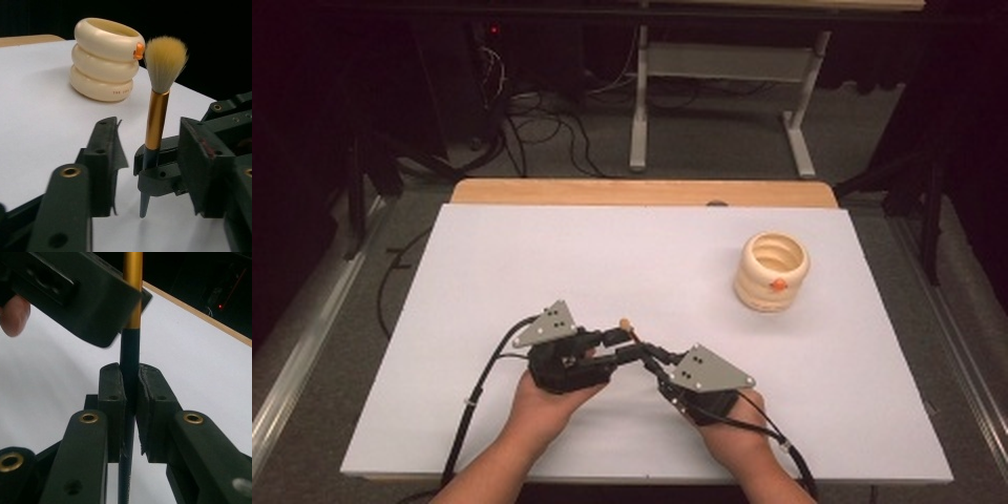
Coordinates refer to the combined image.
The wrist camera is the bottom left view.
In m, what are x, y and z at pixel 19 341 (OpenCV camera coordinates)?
(-0.117, -0.040, 0.243)

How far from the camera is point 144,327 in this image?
1.155ft

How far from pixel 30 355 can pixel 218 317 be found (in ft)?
6.39

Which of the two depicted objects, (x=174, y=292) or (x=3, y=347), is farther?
(x=174, y=292)

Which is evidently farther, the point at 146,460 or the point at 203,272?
the point at 203,272

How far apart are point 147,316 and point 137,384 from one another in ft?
1.05

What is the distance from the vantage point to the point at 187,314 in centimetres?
44.5

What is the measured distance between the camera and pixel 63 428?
0.567ft

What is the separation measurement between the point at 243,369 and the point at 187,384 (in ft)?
0.38

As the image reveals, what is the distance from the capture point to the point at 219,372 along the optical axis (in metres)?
0.30

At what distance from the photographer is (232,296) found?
71.62 inches

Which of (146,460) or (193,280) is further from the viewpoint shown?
(193,280)

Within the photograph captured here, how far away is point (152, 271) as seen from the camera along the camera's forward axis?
1.40 metres

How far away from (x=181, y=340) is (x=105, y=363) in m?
0.15

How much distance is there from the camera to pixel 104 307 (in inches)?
2.74

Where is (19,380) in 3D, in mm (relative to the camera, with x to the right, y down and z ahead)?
(-96, 2, 199)

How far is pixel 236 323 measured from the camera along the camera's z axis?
1.73 meters

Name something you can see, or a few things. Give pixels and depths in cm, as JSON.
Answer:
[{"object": "brush", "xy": [130, 347], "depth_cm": 8.1}]
